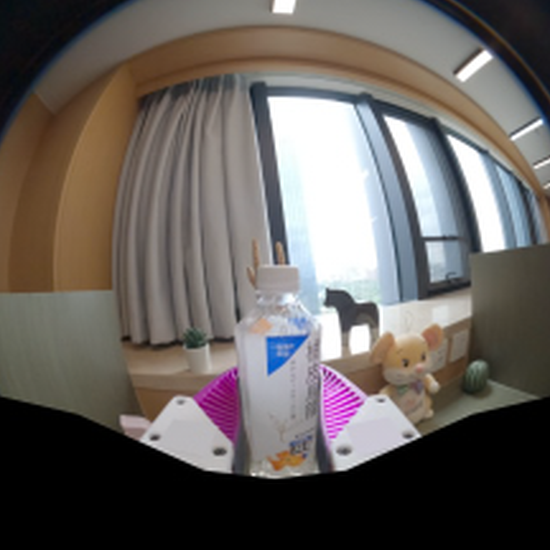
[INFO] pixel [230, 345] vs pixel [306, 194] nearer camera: pixel [230, 345]
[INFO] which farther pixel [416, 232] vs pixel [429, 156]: pixel [429, 156]
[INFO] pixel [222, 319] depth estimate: 70.6 cm
